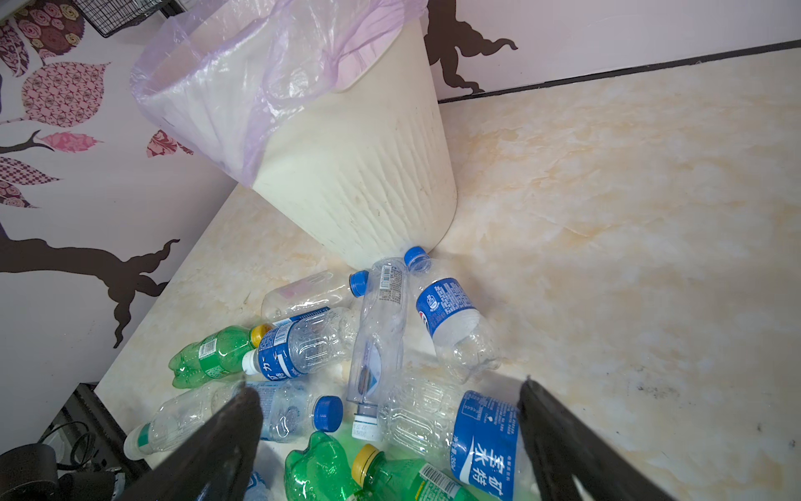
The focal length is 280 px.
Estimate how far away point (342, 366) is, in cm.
36.6
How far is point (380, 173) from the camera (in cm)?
26.8
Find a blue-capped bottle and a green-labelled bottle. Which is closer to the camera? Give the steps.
Blue-capped bottle: at (460, 329), depth ≈ 26.7 cm
Green-labelled bottle: at (210, 359), depth ≈ 38.7 cm
Compare the depths: 26.7 < 38.7
Answer: blue-capped bottle
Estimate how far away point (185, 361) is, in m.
0.401
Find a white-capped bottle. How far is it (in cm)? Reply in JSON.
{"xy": [313, 343], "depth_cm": 32.9}
